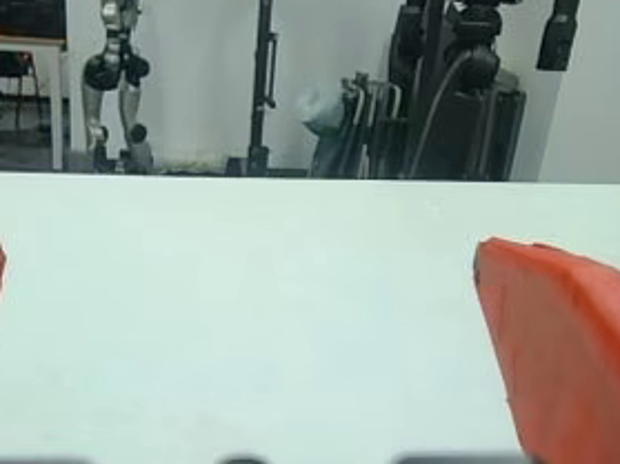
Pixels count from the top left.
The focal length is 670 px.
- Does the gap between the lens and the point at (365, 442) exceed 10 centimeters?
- yes
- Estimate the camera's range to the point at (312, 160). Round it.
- 270 centimeters
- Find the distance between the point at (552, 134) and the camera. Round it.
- 274 centimeters
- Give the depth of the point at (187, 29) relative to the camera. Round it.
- 263 centimeters
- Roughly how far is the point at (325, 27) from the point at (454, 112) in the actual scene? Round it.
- 96 centimeters
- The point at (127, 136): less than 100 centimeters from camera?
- no
